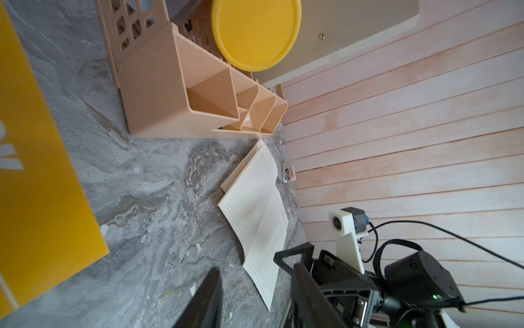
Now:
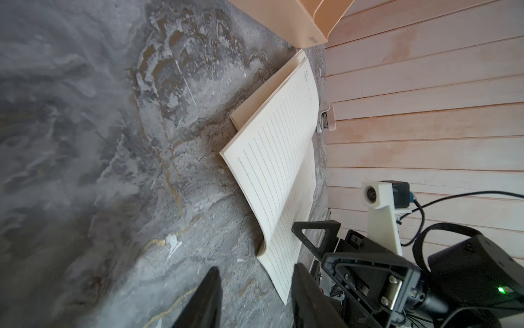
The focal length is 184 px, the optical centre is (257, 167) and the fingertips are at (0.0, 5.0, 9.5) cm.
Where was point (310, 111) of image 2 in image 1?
[268, 174]
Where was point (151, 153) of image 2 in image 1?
[190, 208]
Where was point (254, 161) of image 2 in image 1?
[234, 207]
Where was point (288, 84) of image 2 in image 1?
[251, 163]
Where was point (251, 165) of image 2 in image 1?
[232, 210]
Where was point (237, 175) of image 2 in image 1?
[226, 215]
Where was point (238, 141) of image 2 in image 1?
[225, 198]
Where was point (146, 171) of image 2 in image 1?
[189, 215]
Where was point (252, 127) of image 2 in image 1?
[232, 190]
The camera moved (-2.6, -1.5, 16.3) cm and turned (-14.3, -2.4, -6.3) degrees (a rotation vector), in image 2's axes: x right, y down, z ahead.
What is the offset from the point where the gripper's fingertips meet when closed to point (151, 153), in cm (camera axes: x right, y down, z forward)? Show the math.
In image 1: (190, 208)
Lens distortion: small
Corrected for the turn = (190, 208) rotated by (14.3, 2.4, 6.3) degrees = (198, 154)
Disparity in x = 198 - 151 = 47 px
Pixels from centre = 198 - 257 = -59 px
Depth = (focal length * move right - pixels from centre * move ahead) / disparity = (184 * (-2.6) - (-59) * 16.3) / 47 = (-478.4 - (-961.7)) / 47 = 483.3 / 47 = 10.3 cm
Right of the camera = (x - centre x) * depth / focal length = (151 - 257) * 10.3 / 184 = -5.9 cm
Down from the camera = (y - centre y) * depth / focal length = (153 - 167) * 10.3 / 184 = -0.8 cm
From the fingertips = (right, down, depth) - fingertips = (-5.9, -0.8, 10.3) - (0.0, 5.0, 9.5) = (-5.9, -5.8, 0.8) cm
Would the fingertips close on that exact spot? no
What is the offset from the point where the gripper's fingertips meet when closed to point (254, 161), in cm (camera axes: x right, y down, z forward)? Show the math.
In image 1: (234, 207)
Lens distortion: small, but non-square pixels can throw off triangulation
Estimated depth: about 14.6 cm
Right of the camera = (x - centre x) * depth / focal length = (254 - 257) * 14.6 / 184 = -0.2 cm
Down from the camera = (y - centre y) * depth / focal length = (161 - 167) * 14.6 / 184 = -0.5 cm
From the fingertips = (right, down, depth) - fingertips = (-0.2, -0.5, 14.6) - (0.0, 5.0, 9.5) = (-0.2, -5.5, 5.1) cm
Would the fingertips close on that exact spot? no
